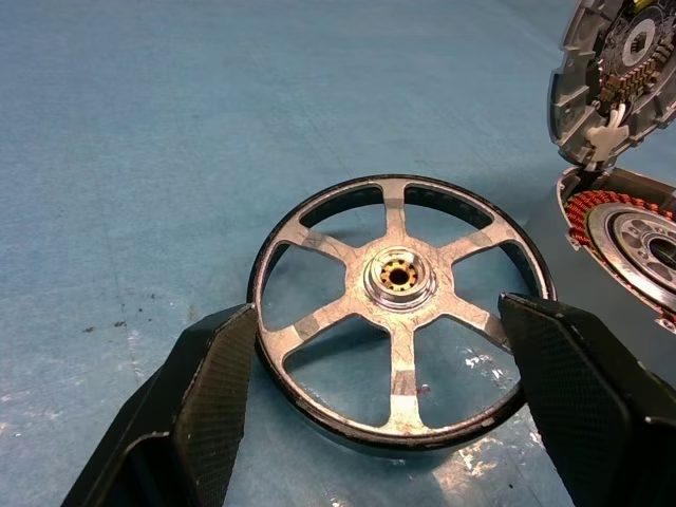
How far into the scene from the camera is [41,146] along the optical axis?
16.1 cm

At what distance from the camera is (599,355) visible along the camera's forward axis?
7.0cm

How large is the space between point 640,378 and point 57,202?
0.564ft

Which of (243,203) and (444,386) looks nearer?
(444,386)

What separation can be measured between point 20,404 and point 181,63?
0.183 meters

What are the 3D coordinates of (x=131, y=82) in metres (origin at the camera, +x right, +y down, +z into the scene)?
(-0.099, -0.088, 0.199)

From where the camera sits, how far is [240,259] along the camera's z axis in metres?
0.146

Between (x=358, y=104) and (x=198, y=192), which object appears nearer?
(x=198, y=192)

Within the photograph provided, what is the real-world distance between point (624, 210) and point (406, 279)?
0.363 ft

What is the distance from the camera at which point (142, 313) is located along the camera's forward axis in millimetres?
126

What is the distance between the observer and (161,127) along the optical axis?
18.3 cm

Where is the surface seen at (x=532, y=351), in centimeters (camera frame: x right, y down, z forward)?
(4.3, 2.0, 9.2)

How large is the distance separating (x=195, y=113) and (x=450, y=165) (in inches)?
5.00

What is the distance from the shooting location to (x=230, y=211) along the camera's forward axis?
159 mm

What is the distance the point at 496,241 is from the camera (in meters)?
0.127

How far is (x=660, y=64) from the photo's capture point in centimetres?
16.6

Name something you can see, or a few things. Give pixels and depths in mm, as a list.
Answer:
- spoked rotor (398, 277): 121 mm

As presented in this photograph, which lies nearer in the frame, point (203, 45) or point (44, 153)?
point (44, 153)
